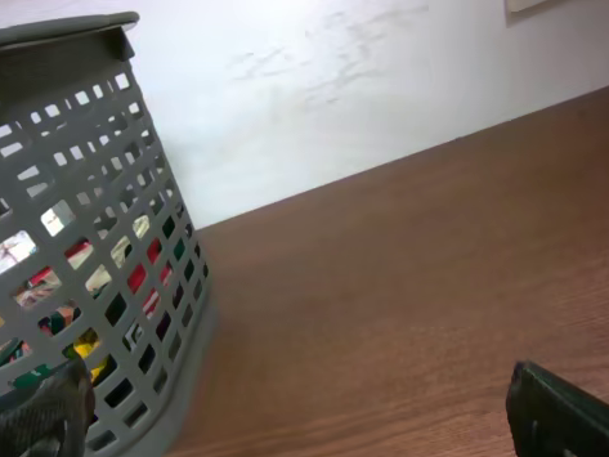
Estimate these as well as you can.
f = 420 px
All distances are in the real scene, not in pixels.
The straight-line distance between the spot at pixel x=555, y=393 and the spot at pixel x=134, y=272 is 30.7 centimetres.
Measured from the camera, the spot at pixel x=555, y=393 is 7.8 centimetres away.
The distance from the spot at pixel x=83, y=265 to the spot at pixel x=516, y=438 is 25.2 centimetres.
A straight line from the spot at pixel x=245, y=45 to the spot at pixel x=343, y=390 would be 43.3 centimetres long.
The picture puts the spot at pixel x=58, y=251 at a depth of 24.2 centimetres.
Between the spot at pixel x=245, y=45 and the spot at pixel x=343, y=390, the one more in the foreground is the spot at pixel x=343, y=390.
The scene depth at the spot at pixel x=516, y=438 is 9.2 centimetres.
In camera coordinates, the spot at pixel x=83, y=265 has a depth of 26.1 centimetres.
